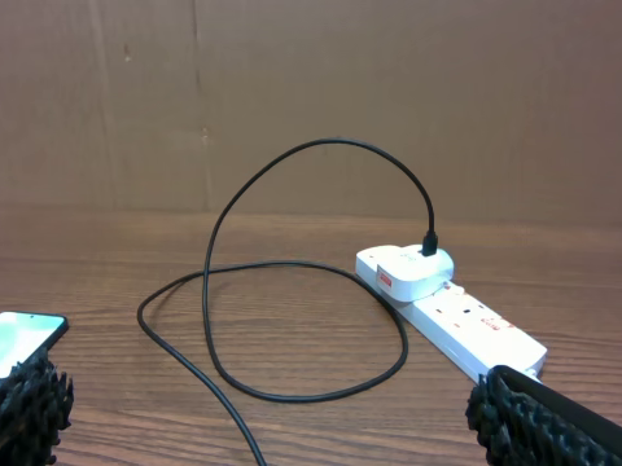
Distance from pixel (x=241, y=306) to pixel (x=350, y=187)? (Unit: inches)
Roughly 10.5 in in a straight line.
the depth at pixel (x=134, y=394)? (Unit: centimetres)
That's 31.5 cm.
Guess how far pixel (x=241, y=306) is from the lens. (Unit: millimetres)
Around 422 mm.
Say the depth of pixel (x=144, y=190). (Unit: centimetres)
Looks like 62.3 cm.
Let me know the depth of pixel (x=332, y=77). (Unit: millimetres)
It's roughly 547 mm from the lens.
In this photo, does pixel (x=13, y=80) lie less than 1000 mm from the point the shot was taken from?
yes
